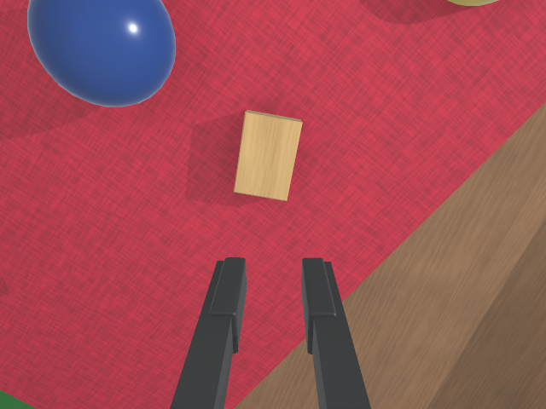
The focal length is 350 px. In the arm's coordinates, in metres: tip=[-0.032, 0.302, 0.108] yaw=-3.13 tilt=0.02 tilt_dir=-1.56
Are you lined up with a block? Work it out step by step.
Block: at (267, 155)
Where the gripper would land: (275, 197)
Offset right in the image ≈ -0.005 m
Offset up in the image ≈ 0.033 m
Image right, in the arm's axes = (cos(yaw), sin(yaw)) = (cos(-3.13), sin(-3.13)) = (-1.000, -0.012)
Image up, in the arm's axes = (-sin(yaw), cos(yaw)) = (0.012, -1.000)
Move = offset right × image right + offset up × image up = -0.005 × (-1.000, -0.012) + 0.033 × (0.012, -1.000) = (0.005, -0.033) m
New position = tip + move = (-0.032, 0.302) + (0.005, -0.033) = (-0.027, 0.269) m
Distance to move = √(0.005² + (-0.033)²) = 0.033 m
Lined up (within 0.02 m)? 0.033 ≥ 0.02, so no
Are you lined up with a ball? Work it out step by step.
Ball: at (104, 47)
Where the gripper would land: (275, 197)
Offset right in the image ≈ -0.073 m
Offset up in the image ≈ 0.090 m
Image right, in the arm's axes = (cos(yaw), sin(yaw)) = (cos(-3.13), sin(-3.13)) = (-1.000, -0.012)
Image up, in the arm's axes = (-sin(yaw), cos(yaw)) = (0.012, -1.000)
Move = offset right × image right + offset up × image up = -0.073 × (-1.000, -0.012) + 0.090 × (0.012, -1.000) = (0.074, -0.089) m
New position = tip + move = (-0.032, 0.302) + (0.074, -0.089) = (0.042, 0.213) m
Distance to move = √(0.074² + (-0.089)²) = 0.116 m
Lined up (within 0.02 m)? 0.116 ≥ 0.02, so no
